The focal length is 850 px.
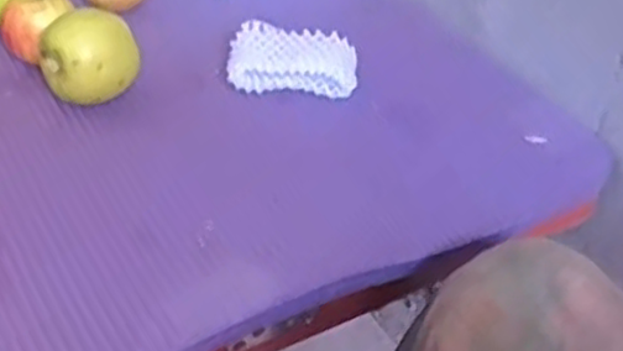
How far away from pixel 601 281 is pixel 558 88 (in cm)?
23.2

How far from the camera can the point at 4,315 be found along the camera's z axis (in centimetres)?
45.3

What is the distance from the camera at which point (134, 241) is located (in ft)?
1.654

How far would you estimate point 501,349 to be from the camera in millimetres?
419

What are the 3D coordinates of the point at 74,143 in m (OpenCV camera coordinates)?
(-0.161, -0.021, 0.570)

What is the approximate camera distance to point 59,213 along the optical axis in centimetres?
51.8

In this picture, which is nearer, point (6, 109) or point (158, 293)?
point (158, 293)

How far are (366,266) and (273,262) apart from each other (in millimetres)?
55

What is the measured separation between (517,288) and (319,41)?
286 millimetres

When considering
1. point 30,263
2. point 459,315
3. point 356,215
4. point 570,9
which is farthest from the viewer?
point 570,9

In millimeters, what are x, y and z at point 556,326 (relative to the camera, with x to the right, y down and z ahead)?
(118, 73, 415)

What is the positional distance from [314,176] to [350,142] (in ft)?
0.161

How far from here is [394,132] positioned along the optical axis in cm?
61.1

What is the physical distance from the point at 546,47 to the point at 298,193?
22.8cm

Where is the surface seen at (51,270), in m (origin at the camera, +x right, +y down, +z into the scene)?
(-0.149, 0.054, 0.482)

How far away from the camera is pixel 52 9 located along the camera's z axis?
24.16 inches

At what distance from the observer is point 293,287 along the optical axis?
0.479 m

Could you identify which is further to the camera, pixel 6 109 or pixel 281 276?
pixel 6 109

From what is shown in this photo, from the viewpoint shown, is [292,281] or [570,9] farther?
[570,9]

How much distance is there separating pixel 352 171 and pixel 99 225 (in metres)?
0.172

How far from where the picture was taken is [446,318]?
0.447 m

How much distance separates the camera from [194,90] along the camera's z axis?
24.79 inches

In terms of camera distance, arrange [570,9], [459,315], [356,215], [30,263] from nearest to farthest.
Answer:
[459,315]
[30,263]
[356,215]
[570,9]
